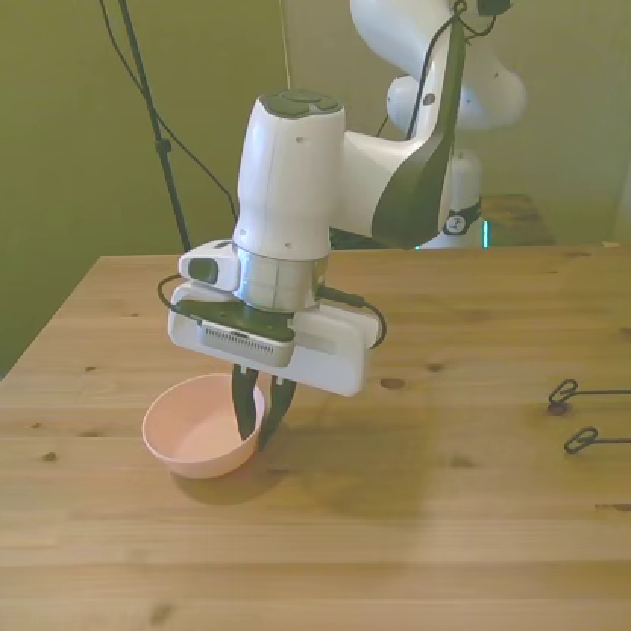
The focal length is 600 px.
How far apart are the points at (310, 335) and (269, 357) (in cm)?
4.8
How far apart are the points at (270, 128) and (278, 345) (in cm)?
19.7
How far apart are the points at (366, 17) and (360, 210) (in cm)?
23.1
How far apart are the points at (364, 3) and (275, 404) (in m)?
0.423
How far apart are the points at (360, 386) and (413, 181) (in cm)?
19.1
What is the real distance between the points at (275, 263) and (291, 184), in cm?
6.8
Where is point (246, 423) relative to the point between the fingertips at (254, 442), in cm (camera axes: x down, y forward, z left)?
-2.1, -1.1, 0.6
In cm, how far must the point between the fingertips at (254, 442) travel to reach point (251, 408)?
3.8
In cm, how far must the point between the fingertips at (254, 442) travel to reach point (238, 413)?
4.1
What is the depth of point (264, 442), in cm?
60.4
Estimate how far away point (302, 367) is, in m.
0.556
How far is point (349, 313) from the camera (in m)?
0.541
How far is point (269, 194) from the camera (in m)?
0.483
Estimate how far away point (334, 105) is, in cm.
48.9
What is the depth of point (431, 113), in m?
0.577
